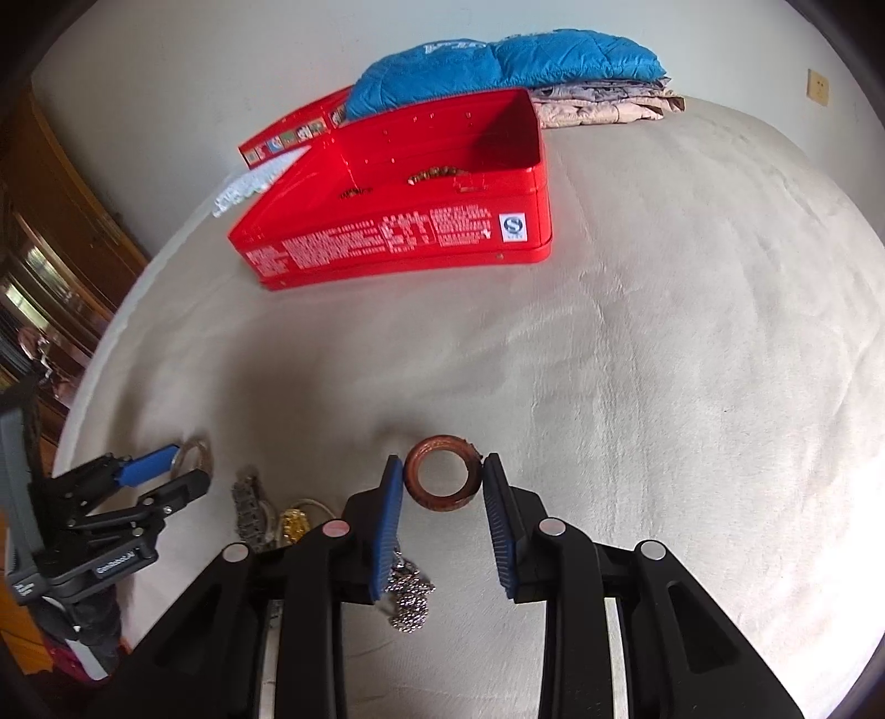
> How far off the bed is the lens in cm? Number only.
14.9
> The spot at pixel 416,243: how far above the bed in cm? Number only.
2.4
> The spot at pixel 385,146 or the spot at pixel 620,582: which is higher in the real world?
spot at pixel 620,582
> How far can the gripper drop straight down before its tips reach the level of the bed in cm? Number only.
2.4
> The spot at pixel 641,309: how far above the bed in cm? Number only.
0.0
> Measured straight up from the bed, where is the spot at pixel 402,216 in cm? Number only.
4.6
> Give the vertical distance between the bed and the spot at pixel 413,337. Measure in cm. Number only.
0.0
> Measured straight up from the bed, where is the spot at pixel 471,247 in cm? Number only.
1.6
